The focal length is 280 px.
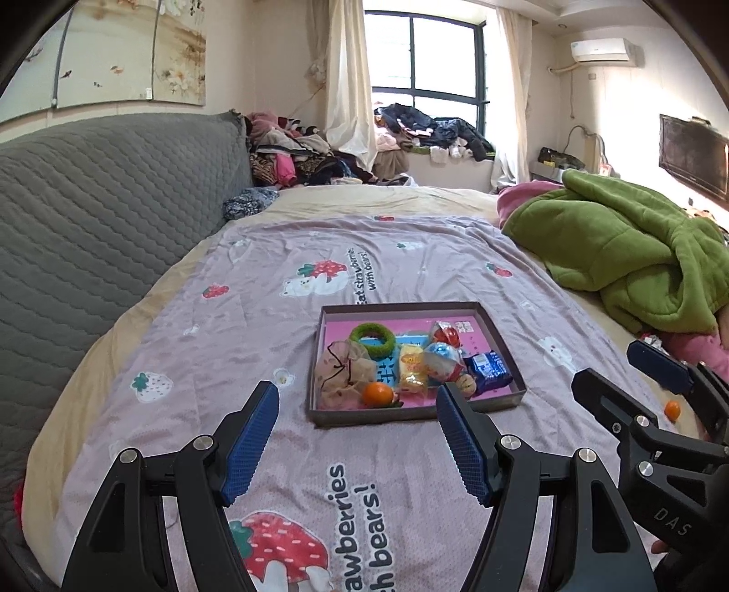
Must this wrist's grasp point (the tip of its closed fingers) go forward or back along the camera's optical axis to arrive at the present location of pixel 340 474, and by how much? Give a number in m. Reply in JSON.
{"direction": "forward", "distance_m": 0.153}

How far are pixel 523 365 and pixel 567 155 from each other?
3283 mm

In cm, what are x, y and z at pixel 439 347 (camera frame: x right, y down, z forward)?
(10.5, 4.6, 36.0)

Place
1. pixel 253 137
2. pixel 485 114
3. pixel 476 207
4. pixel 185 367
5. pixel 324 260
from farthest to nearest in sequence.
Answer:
pixel 485 114 > pixel 253 137 > pixel 476 207 > pixel 324 260 > pixel 185 367

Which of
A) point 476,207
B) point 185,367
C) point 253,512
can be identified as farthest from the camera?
point 476,207

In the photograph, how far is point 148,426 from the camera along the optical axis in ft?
0.974

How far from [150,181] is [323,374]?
0.870m

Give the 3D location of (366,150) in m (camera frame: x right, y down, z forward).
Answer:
(0.057, -1.412, 2.167)

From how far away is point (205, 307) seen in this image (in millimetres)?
546

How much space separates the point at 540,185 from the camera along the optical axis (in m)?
0.727

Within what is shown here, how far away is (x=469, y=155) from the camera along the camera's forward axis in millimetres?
2419

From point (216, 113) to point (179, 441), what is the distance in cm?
197.9

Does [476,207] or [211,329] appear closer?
[211,329]

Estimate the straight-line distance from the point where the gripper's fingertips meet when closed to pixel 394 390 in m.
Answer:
0.266

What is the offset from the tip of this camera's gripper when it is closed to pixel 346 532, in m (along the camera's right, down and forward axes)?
(-0.013, 0.188, 0.091)

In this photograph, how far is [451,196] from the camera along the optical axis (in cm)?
138.8

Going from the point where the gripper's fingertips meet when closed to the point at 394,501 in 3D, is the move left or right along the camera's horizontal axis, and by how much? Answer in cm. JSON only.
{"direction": "right", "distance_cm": 3.8}

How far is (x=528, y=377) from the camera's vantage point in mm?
386

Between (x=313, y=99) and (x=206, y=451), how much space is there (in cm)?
282.1

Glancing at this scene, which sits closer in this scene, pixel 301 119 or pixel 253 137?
pixel 253 137

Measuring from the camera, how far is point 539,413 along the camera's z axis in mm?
324

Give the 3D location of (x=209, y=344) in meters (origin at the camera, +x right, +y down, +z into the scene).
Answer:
(-0.270, 0.058, 0.453)

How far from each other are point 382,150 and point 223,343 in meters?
2.476

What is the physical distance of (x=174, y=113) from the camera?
0.867 metres

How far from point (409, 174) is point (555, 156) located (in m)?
1.722

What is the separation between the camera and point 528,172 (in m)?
2.254
